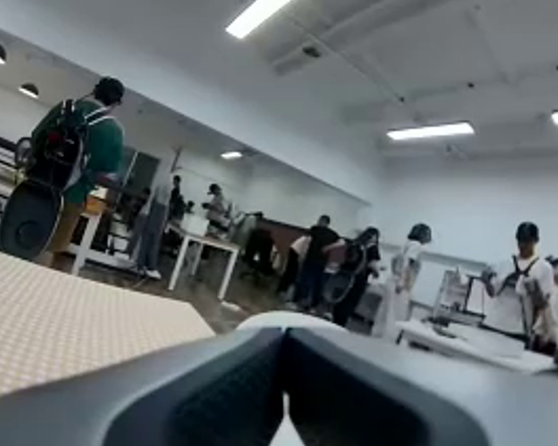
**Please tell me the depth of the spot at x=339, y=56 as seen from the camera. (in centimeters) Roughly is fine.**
299 centimeters.

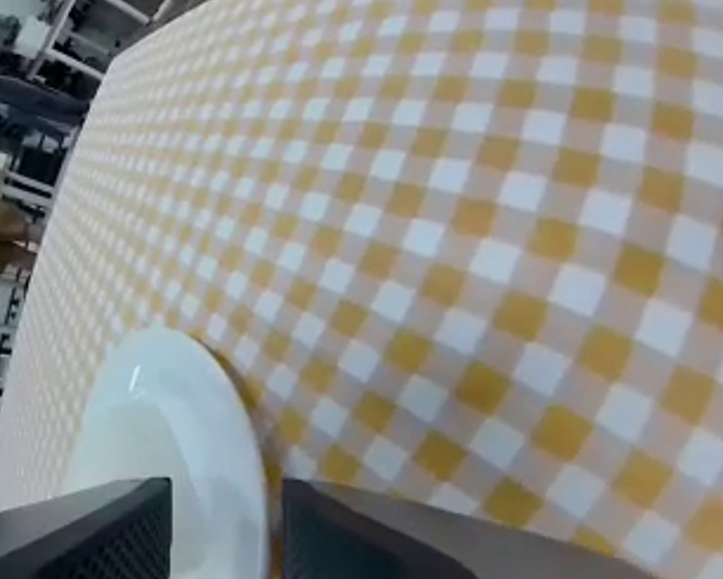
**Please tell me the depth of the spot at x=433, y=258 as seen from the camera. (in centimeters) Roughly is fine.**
12 centimeters.

